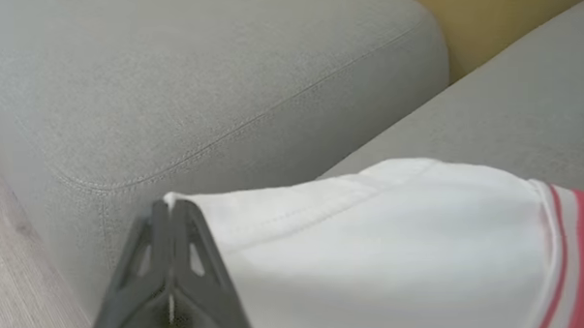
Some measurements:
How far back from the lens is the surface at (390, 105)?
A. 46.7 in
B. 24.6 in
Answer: B. 24.6 in
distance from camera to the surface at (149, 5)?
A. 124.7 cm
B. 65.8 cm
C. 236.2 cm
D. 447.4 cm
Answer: B. 65.8 cm
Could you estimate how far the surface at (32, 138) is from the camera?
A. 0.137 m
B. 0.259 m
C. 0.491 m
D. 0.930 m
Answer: C. 0.491 m
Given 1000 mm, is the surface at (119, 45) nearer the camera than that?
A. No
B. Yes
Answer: B. Yes
